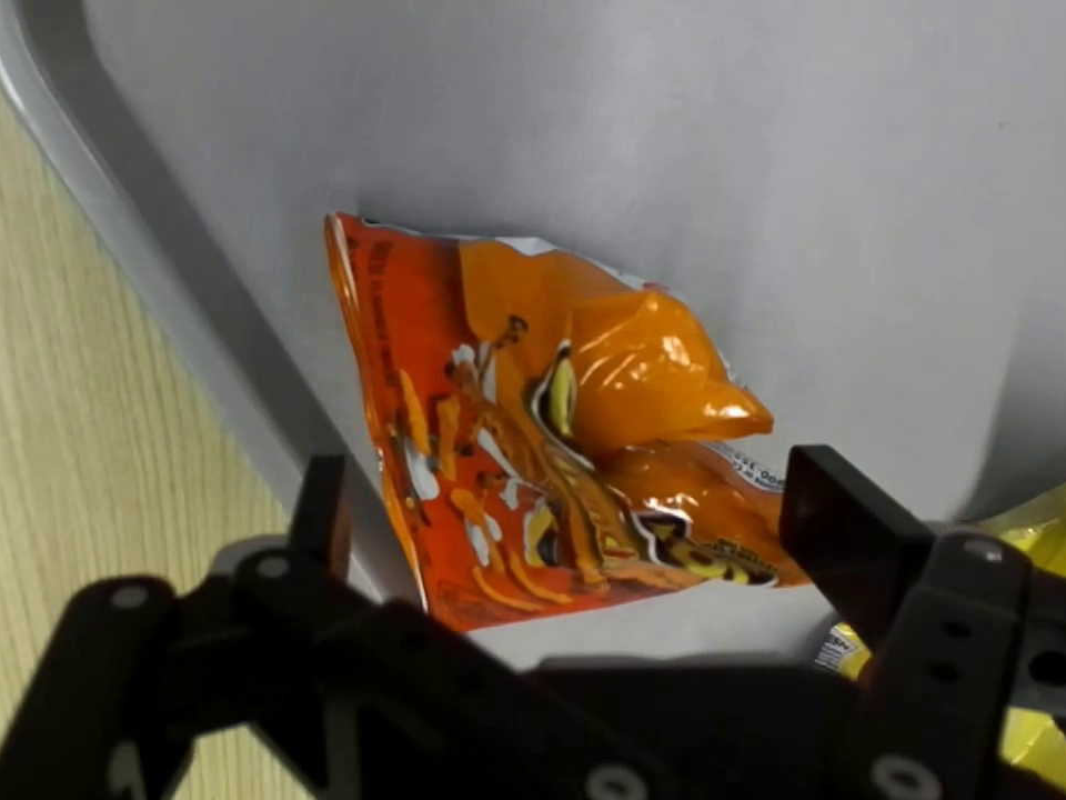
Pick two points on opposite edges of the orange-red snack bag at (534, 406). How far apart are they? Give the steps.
Physical size ≈ 8.7 cm
Edge pixels: (372, 442), (724, 365)
Apparent size = √((724 − 372)² + (442 − 365)²) = 360 px
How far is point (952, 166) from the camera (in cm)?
21.0
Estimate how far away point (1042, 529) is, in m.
0.218
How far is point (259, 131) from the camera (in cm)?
20.5
